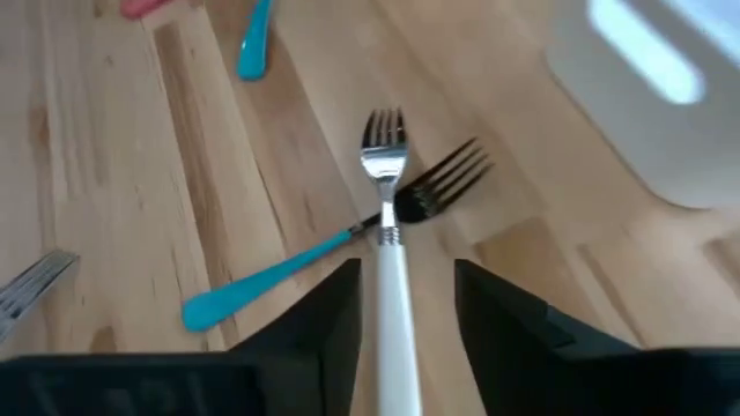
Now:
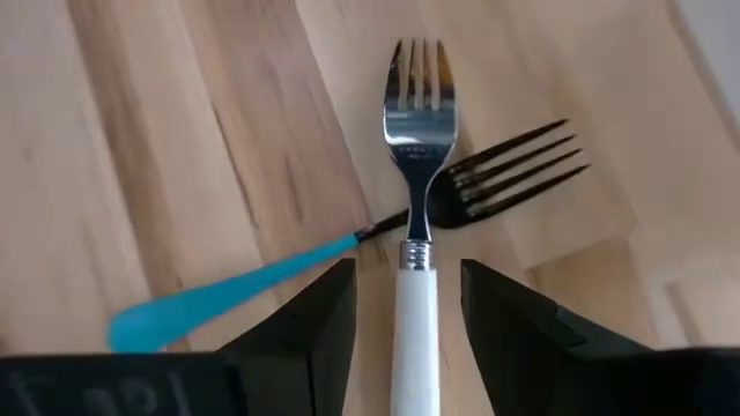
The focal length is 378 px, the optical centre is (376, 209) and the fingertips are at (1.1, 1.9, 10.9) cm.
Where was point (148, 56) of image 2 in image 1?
[216, 136]
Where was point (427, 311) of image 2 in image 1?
[399, 282]
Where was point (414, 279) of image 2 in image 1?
[387, 253]
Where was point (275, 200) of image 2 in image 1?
[296, 217]
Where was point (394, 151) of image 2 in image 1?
[369, 173]
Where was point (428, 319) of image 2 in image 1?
[401, 291]
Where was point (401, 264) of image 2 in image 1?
[379, 242]
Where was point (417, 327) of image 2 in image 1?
[393, 302]
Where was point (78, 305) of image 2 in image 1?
[162, 299]
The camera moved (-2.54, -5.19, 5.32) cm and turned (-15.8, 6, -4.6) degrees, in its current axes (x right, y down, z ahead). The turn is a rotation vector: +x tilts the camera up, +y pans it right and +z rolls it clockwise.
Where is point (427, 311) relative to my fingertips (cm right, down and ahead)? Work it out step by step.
Same point in image 1: (399, 282)
Lens distortion: small
With the camera's turn undone = (399, 282) rotated by (15.8, -6, 4.6) degrees = (357, 177)
Disparity in y = 177 - 311 = -134 px
Pixels from centre = 177 - 209 = -32 px
Depth = (focal length × move down - pixels from centre × move ahead) / disparity = (378 × (-5.19) - (-32) × 5.32) / (-134) = (-1961.82 - (-170.24)) / (-134) = -1791.58 / (-134) = 13.4 cm
Right of the camera = (x - centre x) × depth / focal length = (427 - 376) × 13.4 / 378 = 1.8 cm
Down from the camera = (y - centre y) × depth / focal length = (311 - 209) × 13.4 / 378 = 3.6 cm
From the fingertips = (right, down, depth) - fingertips = (1.8, 3.6, 13.4) - (1.1, 1.9, 10.9) = (0.7, 1.7, 2.5) cm
Would the fingertips close on that exact spot? no
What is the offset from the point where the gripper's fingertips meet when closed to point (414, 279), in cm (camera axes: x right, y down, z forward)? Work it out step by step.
Same point in image 1: (387, 253)
Lens distortion: small
With the camera's turn undone = (387, 253) rotated by (15.8, -6, 4.6) degrees = (348, 147)
Disparity in y = 147 - 279 = -132 px
Pixels from centre = 147 - 209 = -62 px
Depth = (focal length × move down - pixels from centre × move ahead) / disparity = (378 × (-5.19) - (-62) × 5.32) / (-132) = (-1961.82 - (-329.84)) / (-132) = -1631.98 / (-132) = 12.4 cm
Right of the camera = (x - centre x) × depth / focal length = (414 - 376) × 12.4 / 378 = 1.2 cm
Down from the camera = (y - centre y) × depth / focal length = (279 - 209) × 12.4 / 378 = 2.3 cm
From the fingertips = (right, down, depth) - fingertips = (1.2, 2.3, 12.4) - (1.1, 1.9, 10.9) = (0.1, 0.4, 1.5) cm
Would the fingertips close on that exact spot? maybe
